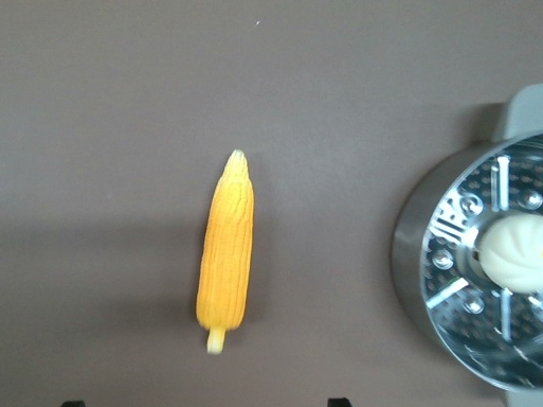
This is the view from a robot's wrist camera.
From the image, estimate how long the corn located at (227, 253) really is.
21.4 centimetres

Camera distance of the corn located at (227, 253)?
40.0 centimetres

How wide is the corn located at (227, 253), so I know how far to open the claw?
4.6 centimetres

